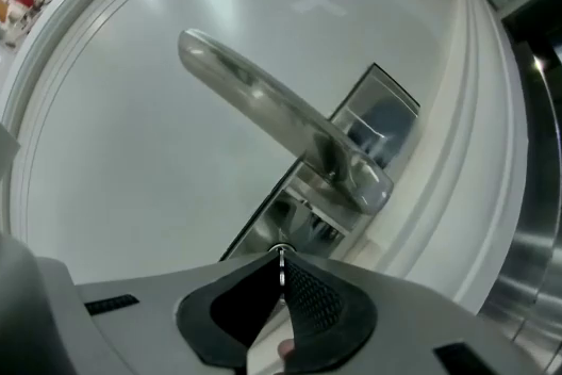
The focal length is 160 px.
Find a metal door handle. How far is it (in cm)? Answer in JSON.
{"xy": [269, 103], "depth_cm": 6.2}
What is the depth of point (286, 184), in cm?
11.6
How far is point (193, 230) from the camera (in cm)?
12.5
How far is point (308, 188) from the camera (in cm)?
11.4
